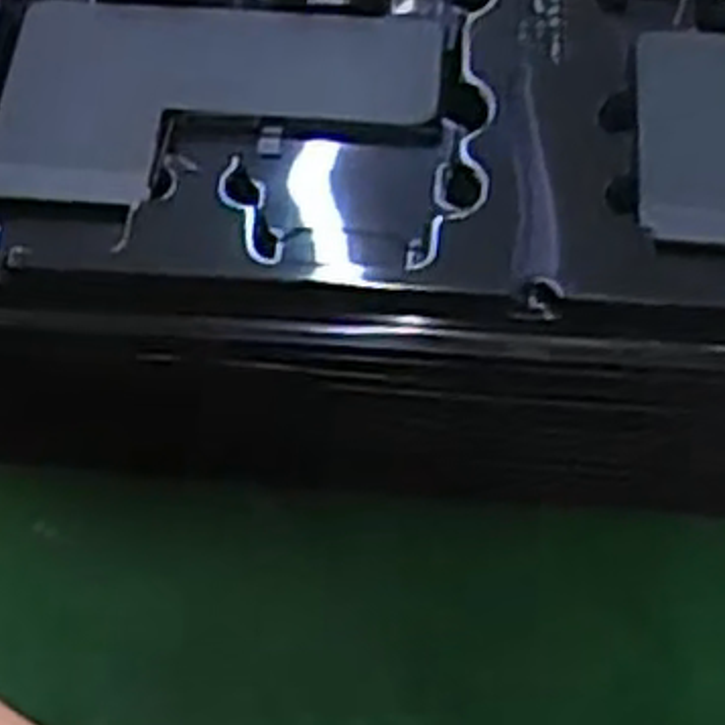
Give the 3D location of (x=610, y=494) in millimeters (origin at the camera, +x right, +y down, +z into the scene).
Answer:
(57, 31, 317)

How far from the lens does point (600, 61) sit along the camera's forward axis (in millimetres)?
304

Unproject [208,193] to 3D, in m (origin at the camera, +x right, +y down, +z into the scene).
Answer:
(-0.031, -0.034, 0.277)

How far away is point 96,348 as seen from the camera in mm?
279

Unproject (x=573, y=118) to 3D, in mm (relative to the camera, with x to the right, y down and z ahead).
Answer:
(43, -50, 290)

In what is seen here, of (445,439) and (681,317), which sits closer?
(681,317)

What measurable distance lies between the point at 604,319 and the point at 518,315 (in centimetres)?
1.6

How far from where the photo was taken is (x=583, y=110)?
0.292 meters

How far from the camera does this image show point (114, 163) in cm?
29.0

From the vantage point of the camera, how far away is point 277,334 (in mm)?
277

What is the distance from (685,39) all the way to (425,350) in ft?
0.317

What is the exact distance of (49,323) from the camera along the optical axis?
274mm

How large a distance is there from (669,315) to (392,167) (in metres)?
0.069

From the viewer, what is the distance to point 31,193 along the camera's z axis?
0.940 ft

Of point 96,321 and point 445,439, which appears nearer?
point 96,321

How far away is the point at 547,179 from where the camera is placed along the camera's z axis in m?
0.282

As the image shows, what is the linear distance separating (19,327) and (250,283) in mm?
49

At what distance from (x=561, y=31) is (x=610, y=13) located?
1.5cm

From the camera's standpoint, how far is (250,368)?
285 mm

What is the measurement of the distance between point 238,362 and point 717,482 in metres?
0.114
